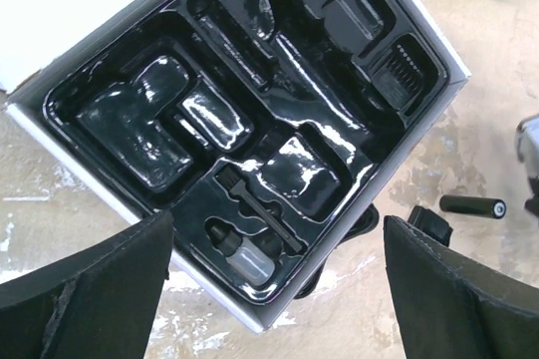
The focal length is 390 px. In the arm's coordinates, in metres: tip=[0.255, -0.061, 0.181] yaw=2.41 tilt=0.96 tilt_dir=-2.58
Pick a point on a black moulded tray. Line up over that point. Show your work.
Black moulded tray: at (277, 66)
Going straight down, the gripper lands at: (218, 201)
Offset right in the picture: about 0.042 m
Offset up in the picture: about 0.097 m
Picture right, in the arm's axes = (cos(yaw), sin(yaw)) = (cos(2.41), sin(2.41)) = (-0.744, 0.668)
Picture up, in the arm's axes = (-sin(yaw), cos(yaw)) = (-0.668, -0.744)
Move = offset right * picture right + offset up * picture up = 0.042 * (-0.744, 0.668) + 0.097 * (-0.668, -0.744) = (-0.096, -0.044) m
Goal = tip + move = (0.255, -0.061) + (-0.096, -0.044) = (0.159, -0.105) m
Distance to move = sqrt((-0.096)^2 + (-0.044)^2) = 0.106 m
Lined up before the move (within 0.02 m)? 0.106 >= 0.02, so no
